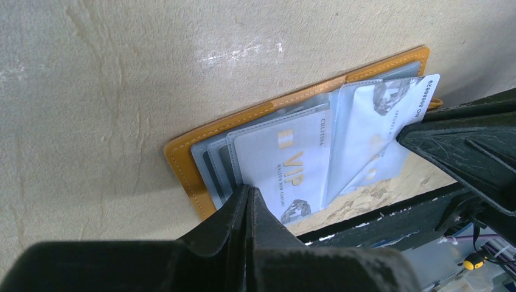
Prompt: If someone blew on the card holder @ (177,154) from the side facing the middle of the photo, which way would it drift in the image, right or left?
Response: left

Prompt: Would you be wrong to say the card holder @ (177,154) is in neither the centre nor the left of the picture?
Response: yes

